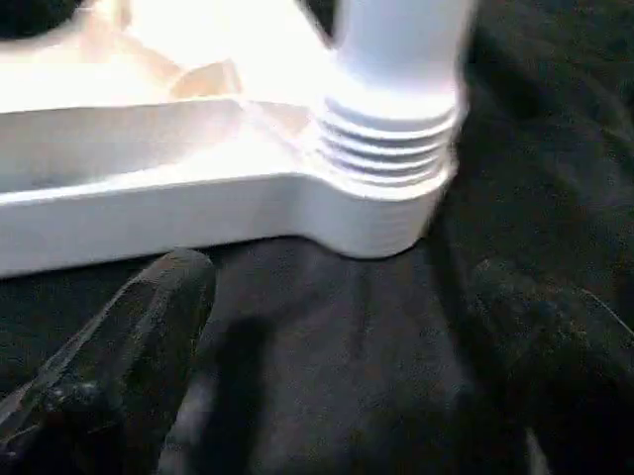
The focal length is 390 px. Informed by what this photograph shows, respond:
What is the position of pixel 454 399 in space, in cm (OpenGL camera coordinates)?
(4.8, -5.5, -13.6)

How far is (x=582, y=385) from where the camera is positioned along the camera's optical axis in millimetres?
66

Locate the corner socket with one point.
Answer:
(381, 213)

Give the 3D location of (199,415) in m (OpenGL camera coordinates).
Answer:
(-0.037, -0.057, -0.127)

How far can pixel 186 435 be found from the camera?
0.402 feet

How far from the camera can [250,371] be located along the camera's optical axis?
0.451 ft

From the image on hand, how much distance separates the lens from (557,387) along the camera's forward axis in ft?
0.231

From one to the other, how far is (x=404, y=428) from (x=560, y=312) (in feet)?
0.250

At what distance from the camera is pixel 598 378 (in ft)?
0.207

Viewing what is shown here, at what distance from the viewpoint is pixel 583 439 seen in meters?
0.067

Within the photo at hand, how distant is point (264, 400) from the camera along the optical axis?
5.18 inches

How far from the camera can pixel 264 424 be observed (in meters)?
0.127
